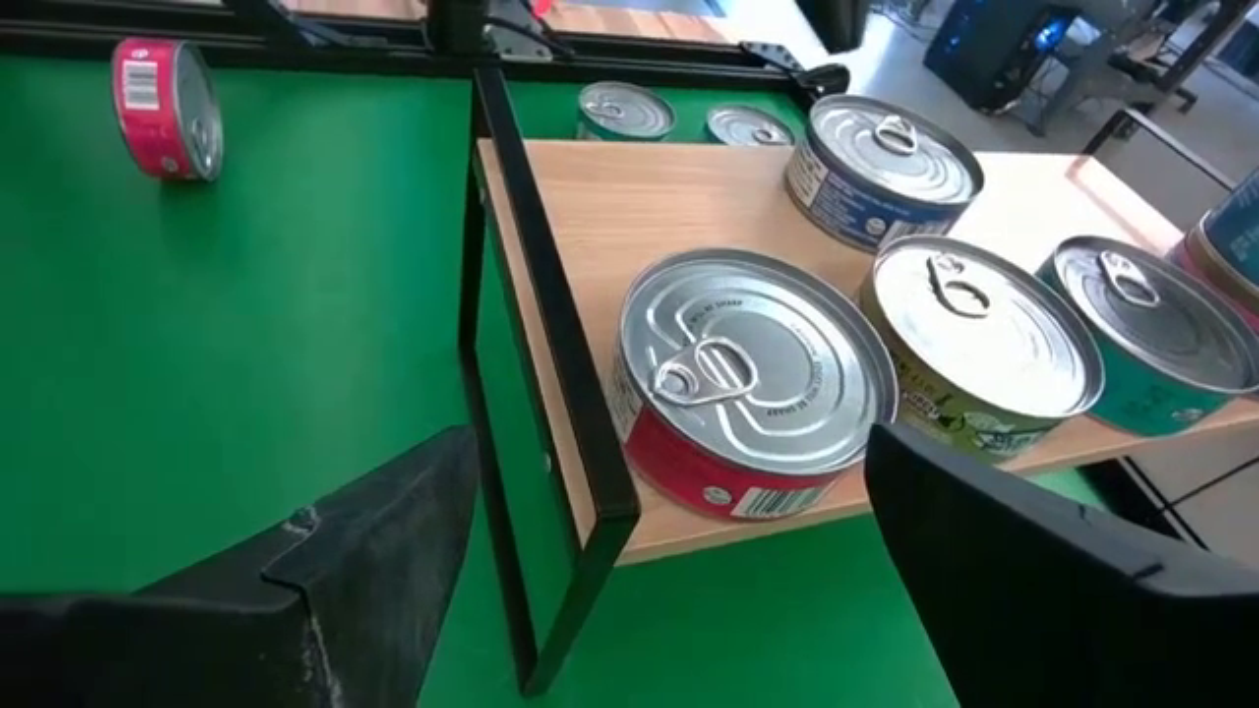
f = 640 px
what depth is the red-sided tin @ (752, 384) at Approximately 181 mm.
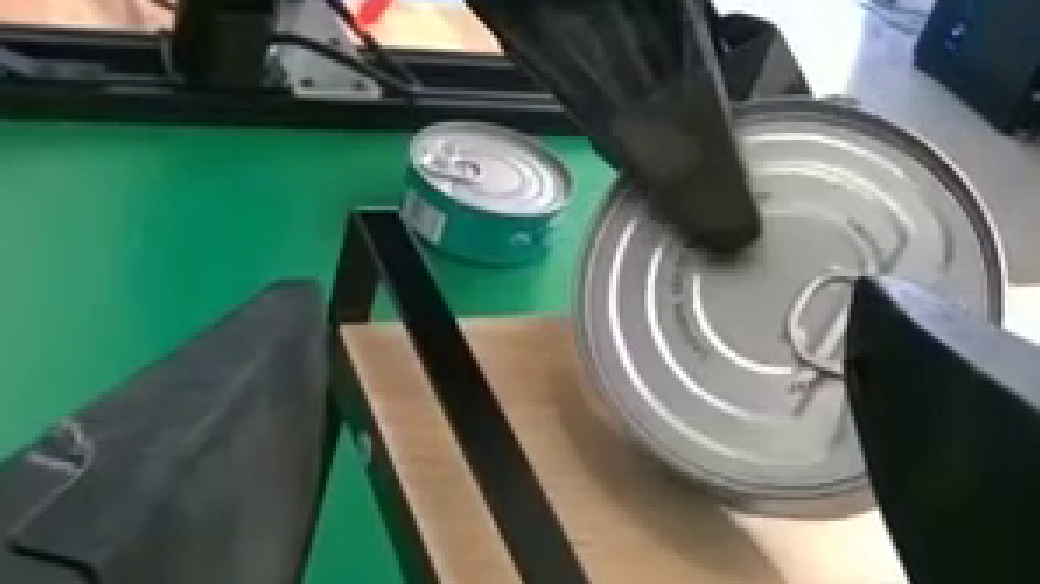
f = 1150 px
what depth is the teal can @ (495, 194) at Approximately 561 mm.
